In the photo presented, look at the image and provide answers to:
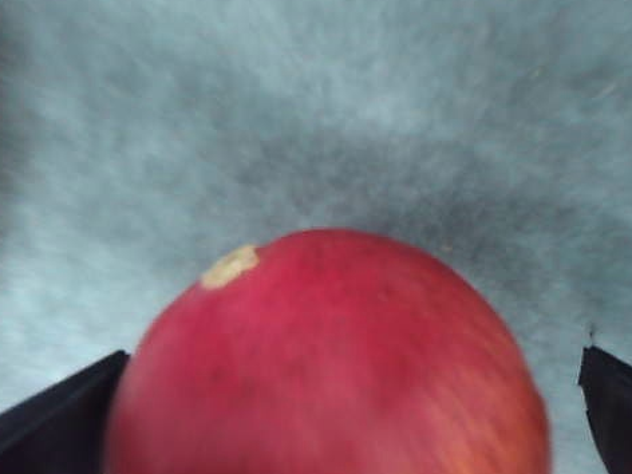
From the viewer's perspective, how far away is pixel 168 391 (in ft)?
0.300

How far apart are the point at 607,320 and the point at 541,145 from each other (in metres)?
0.043

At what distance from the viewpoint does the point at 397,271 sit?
101 millimetres

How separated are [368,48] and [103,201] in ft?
0.252

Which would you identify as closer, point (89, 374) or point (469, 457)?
point (469, 457)

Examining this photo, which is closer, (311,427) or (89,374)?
(311,427)

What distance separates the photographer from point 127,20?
145 mm

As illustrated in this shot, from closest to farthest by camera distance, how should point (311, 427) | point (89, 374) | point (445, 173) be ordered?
point (311, 427)
point (89, 374)
point (445, 173)

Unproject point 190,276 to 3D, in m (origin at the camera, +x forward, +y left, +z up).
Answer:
(0.157, 0.032, -0.010)

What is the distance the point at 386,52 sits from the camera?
0.435 feet

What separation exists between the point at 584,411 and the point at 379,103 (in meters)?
0.076

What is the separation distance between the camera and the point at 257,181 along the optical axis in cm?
14.7

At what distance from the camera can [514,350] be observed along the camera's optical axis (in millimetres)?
101

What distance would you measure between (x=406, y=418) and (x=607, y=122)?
81 millimetres

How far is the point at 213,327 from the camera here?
9.8 cm

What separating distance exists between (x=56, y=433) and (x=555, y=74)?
0.373ft

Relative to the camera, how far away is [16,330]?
173mm

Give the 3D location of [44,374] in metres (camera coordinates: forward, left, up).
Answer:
(0.174, 0.075, -0.038)

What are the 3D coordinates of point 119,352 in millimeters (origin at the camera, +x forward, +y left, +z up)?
(123, 38, -23)

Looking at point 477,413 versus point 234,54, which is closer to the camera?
point 477,413

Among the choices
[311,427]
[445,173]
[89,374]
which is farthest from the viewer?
[445,173]

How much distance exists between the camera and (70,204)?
160 mm

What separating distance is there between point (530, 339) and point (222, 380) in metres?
0.082
